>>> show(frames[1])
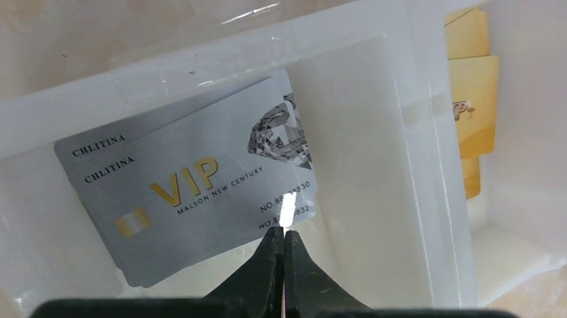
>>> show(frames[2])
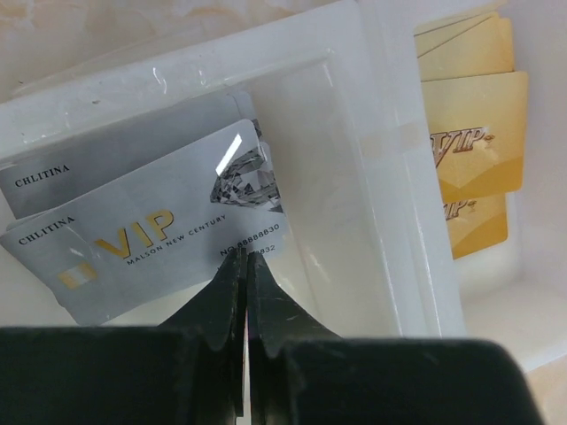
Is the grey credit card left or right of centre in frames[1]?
left
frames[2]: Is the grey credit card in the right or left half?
left
